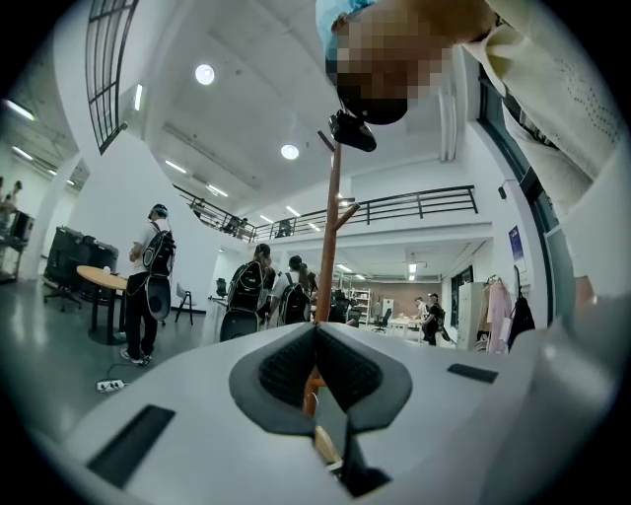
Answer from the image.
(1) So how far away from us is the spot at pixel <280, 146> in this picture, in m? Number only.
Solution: 4.779
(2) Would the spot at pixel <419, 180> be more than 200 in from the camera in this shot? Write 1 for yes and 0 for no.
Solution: 0
